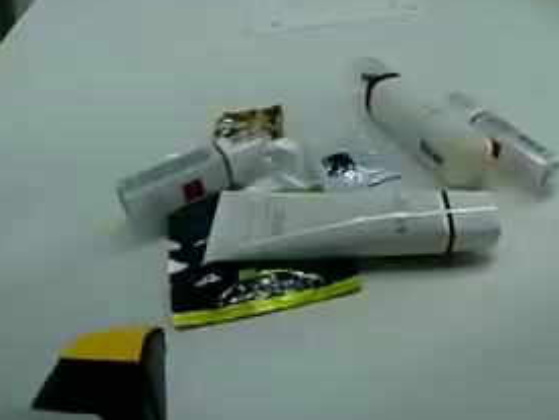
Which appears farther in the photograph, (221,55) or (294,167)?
(221,55)

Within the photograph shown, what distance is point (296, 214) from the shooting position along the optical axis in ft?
0.921

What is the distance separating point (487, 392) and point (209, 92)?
0.378 meters

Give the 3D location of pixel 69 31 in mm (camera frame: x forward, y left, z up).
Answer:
(626, 379, 270)

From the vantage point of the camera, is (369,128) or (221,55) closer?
(369,128)

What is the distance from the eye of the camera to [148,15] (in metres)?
0.644

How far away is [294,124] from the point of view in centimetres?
38.9

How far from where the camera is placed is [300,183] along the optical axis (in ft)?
1.076

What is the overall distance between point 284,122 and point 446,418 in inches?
11.34

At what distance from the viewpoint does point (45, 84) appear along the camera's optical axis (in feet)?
1.606

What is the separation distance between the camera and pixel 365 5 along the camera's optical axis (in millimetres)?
631

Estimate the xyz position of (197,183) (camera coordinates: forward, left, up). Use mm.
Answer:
(305, 59, 17)

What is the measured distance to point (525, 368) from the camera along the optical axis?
20.2 centimetres

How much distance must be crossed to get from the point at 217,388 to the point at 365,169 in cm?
20.5

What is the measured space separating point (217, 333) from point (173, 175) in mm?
114

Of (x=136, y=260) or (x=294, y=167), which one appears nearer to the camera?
(x=136, y=260)

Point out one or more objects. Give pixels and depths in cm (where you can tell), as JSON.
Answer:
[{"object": "small gold foil packet", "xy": [248, 124]}, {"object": "flat black-and-green sachet", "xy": [262, 291], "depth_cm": 26.2}]

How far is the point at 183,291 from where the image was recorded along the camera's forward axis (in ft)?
0.871
